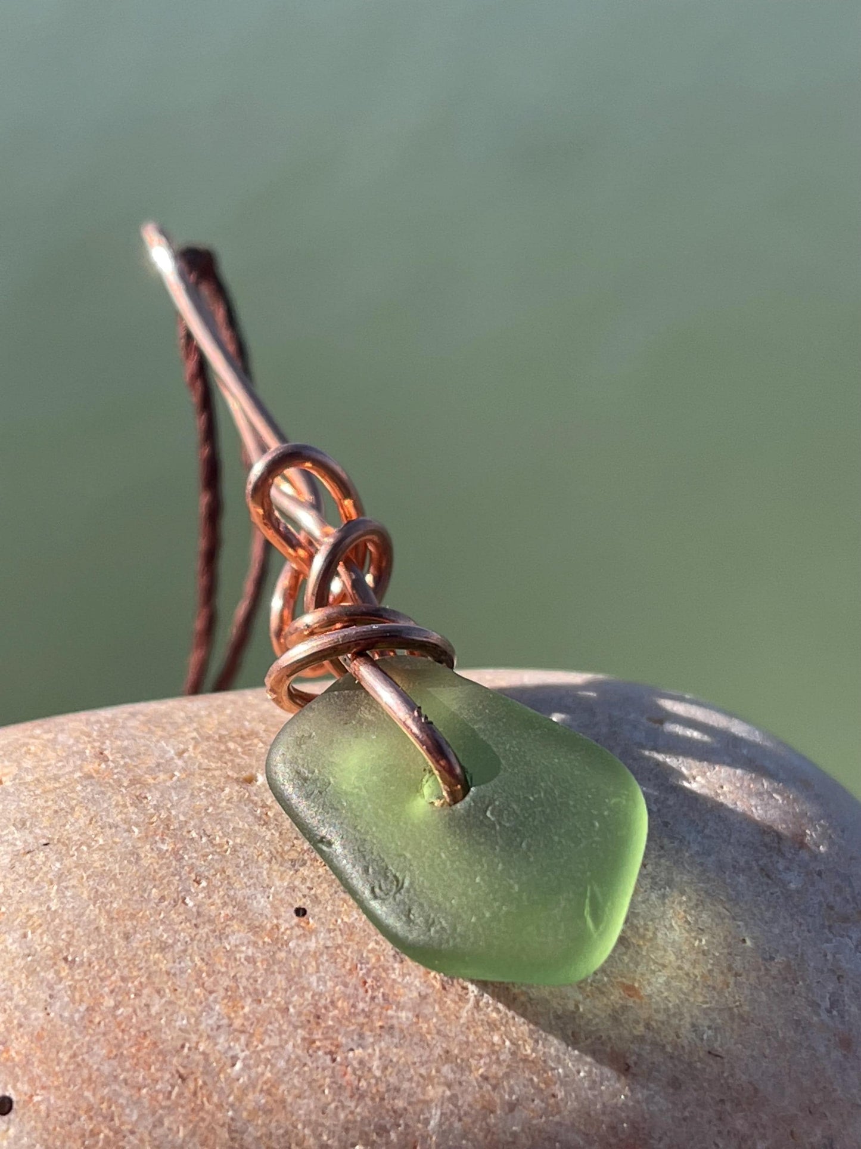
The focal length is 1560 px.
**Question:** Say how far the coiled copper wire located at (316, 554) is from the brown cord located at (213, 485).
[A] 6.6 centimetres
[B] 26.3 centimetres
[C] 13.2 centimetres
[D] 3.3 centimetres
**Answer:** D

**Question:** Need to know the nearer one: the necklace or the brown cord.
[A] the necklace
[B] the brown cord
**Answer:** A

